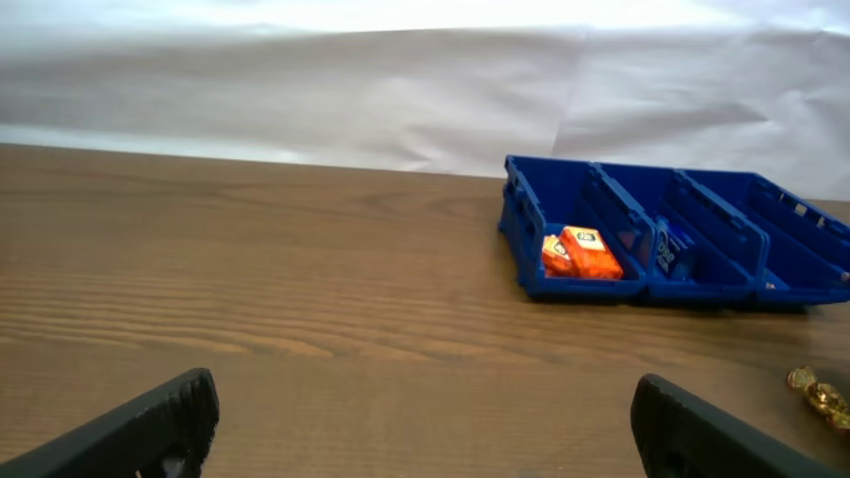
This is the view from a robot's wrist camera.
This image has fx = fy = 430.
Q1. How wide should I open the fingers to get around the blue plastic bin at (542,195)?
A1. Around 15.6 cm

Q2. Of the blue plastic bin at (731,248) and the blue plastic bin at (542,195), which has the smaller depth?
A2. The blue plastic bin at (731,248)

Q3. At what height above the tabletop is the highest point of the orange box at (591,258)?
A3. Around 5.1 cm

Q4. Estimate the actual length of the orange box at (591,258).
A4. Around 5.6 cm

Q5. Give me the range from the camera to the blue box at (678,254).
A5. Around 42.3 cm

